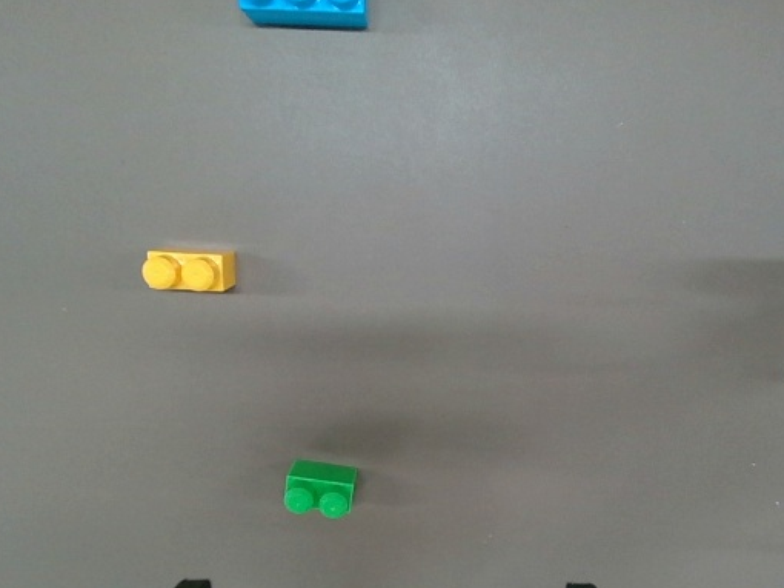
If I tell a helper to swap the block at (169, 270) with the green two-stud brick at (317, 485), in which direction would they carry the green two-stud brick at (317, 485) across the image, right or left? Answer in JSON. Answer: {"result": "left"}
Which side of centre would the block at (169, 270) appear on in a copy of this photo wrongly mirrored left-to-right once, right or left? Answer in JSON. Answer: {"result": "right"}
